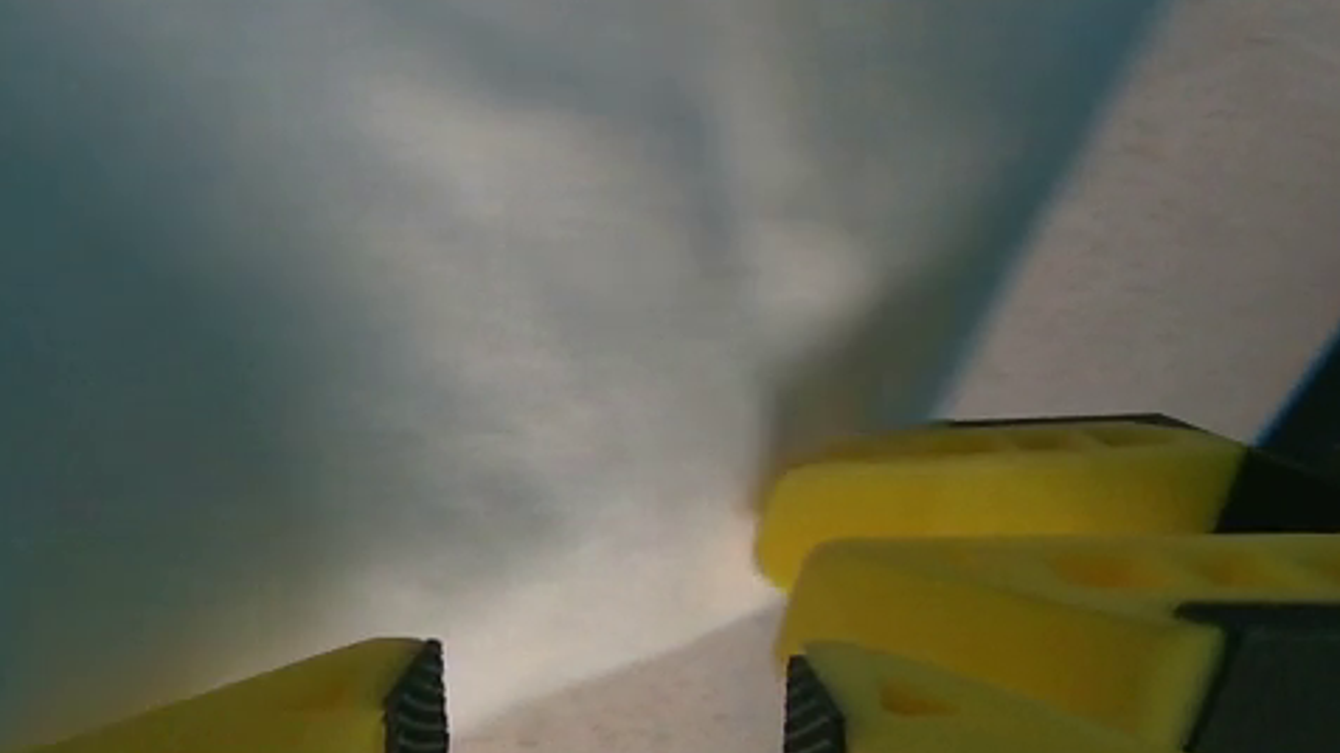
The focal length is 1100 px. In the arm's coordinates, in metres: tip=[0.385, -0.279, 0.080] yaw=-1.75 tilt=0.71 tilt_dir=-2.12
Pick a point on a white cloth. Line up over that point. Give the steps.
White cloth: at (400, 127)
Going straight down, the gripper lands at: (282, 309)
Offset right in the image ≈ 0.019 m
Offset up in the image ≈ 0.019 m
Image right, in the arm's axes = (cos(yaw), sin(yaw)) = (cos(-1.75), sin(-1.75)) = (-0.178, -0.984)
Image up, in the arm's axes = (-sin(yaw), cos(yaw)) = (0.984, -0.178)
Move = offset right × image right + offset up × image up = 0.019 × (-0.178, -0.984) + 0.019 × (0.984, -0.178) = (0.015, -0.022) m
Goal = tip + move = (0.385, -0.279) + (0.015, -0.022) = (0.400, -0.301) m
Distance to move = √(0.015² + (-0.022)²) = 0.027 m
Lined up before the move (within 0.02 m)? 0.027 ≥ 0.02, so no
